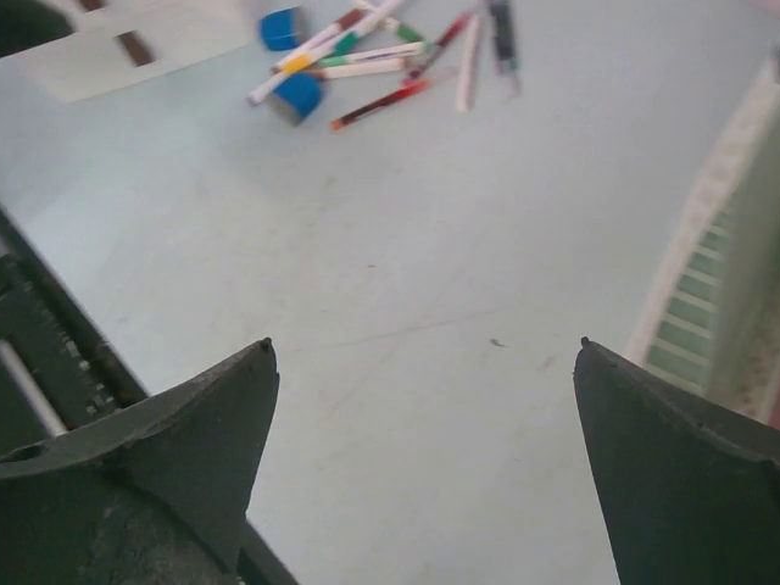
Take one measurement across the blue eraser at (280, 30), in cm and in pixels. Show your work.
Physical span ≈ 5.0 cm
Edge pixels: (261, 36), (303, 25)
Apparent span = √((303 - 261)² + (36 - 25)²) = 43 px
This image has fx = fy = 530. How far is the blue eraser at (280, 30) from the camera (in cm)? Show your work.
Distance from the camera = focal length × physical span / apparent span = 530 × 5.0 / 43 = 61.6 cm
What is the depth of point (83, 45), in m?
0.562
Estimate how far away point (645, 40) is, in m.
0.546
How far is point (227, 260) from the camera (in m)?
0.522
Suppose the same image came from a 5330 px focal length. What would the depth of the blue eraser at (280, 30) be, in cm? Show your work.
Distance from the camera = focal length × physical span / apparent span = 5330 × 5.0 / 43 = 619.8 cm
